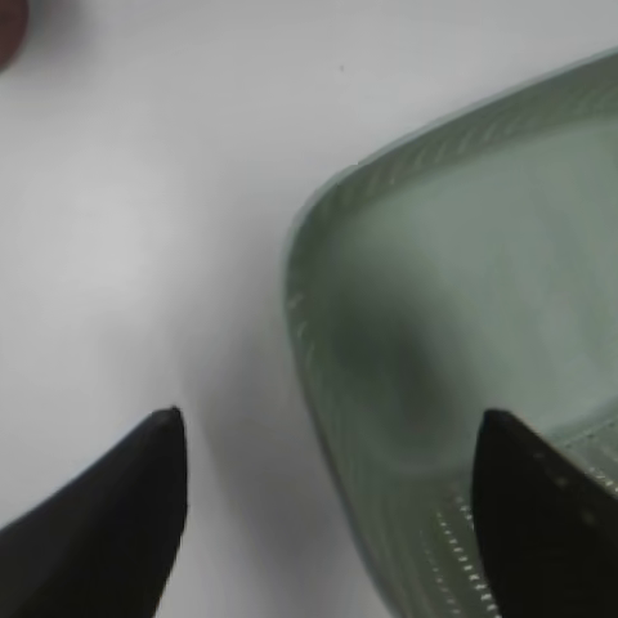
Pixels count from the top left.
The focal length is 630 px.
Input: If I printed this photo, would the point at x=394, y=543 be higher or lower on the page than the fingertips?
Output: In the photo, the point at x=394, y=543 appears lower than the fingertips.
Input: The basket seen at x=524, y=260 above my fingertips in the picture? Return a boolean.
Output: True.
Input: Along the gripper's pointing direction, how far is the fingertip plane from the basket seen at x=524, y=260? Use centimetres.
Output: 15.0 cm ahead.
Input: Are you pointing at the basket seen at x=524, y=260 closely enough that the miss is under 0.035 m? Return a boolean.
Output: false
